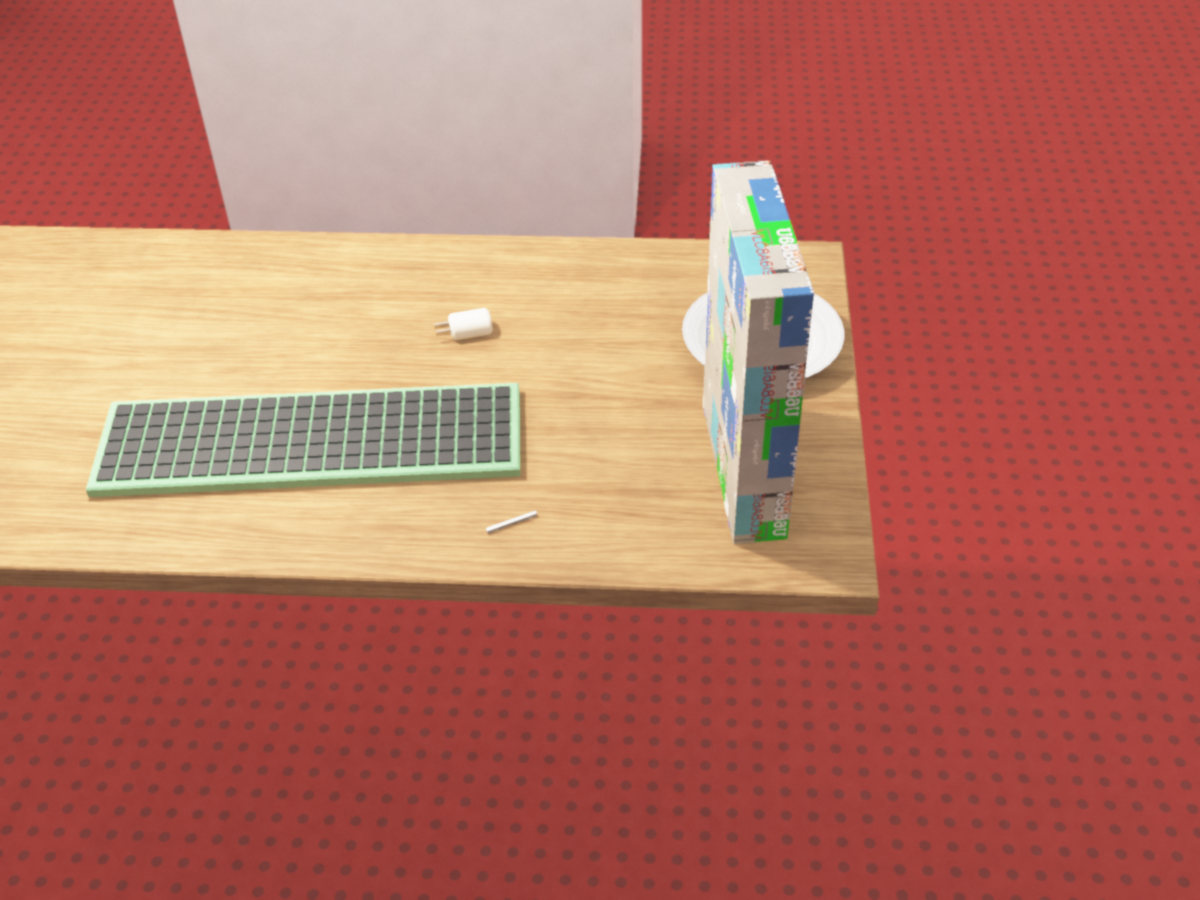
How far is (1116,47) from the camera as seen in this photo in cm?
352.9

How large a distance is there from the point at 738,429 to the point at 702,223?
183.9cm

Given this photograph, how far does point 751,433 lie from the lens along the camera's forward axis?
4.104 feet

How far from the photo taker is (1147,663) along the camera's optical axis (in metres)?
2.192

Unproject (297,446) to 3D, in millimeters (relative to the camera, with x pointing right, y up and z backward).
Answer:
(-309, 4, -1439)

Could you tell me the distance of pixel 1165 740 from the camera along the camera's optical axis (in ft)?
6.864

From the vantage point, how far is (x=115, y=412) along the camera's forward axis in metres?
1.481

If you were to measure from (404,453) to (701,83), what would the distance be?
2.252 meters

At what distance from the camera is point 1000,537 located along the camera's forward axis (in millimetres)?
2382

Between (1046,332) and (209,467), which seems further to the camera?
(1046,332)

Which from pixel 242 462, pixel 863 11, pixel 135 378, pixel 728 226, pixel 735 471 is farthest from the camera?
pixel 863 11

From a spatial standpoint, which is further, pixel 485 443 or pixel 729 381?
pixel 485 443

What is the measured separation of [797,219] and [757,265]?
192.1 centimetres

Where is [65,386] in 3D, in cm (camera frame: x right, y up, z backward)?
(-58.3, 6.9, -153.7)

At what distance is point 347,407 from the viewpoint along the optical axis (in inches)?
58.36

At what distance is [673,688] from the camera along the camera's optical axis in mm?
2177

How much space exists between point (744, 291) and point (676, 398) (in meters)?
0.346
